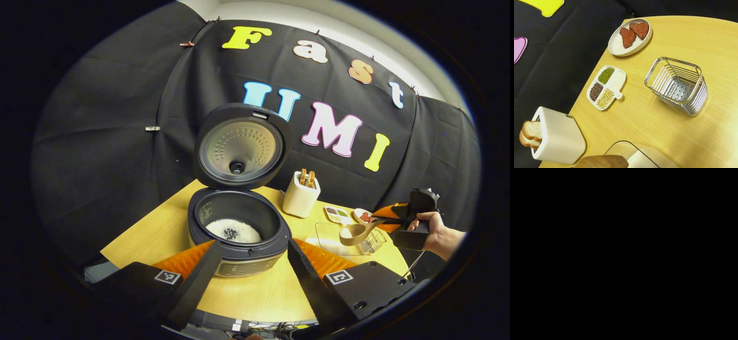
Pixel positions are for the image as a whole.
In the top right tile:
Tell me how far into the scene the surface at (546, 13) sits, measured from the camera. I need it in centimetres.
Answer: 56.3 cm.
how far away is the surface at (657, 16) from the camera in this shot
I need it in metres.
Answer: 0.511 m.
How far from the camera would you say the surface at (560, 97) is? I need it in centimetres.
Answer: 66.6 cm.
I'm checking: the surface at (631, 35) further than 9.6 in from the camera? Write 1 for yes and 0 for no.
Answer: 1
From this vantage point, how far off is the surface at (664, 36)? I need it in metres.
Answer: 0.450 m.
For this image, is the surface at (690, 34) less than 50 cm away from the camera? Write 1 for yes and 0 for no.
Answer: 1
